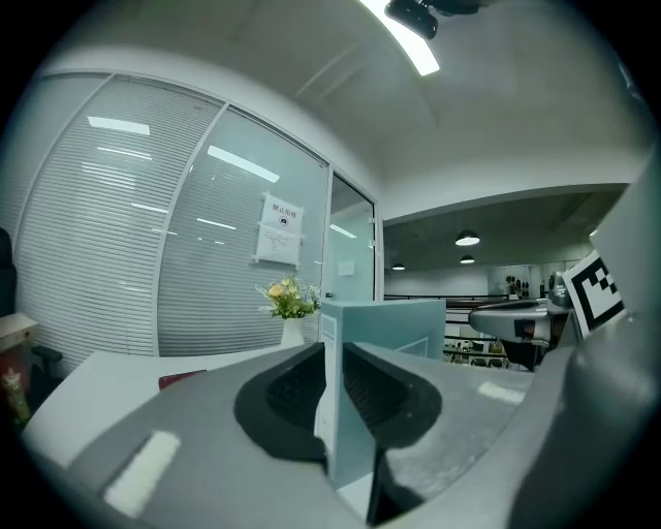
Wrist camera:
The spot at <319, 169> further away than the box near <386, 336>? Yes.
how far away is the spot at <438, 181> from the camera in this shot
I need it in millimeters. 1624 mm.
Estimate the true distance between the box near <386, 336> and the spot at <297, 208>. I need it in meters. 1.152 m.
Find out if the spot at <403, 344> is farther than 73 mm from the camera Yes.
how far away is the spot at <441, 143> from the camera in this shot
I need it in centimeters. 156.6 cm.
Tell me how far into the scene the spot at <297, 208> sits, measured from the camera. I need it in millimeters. 1140 mm.
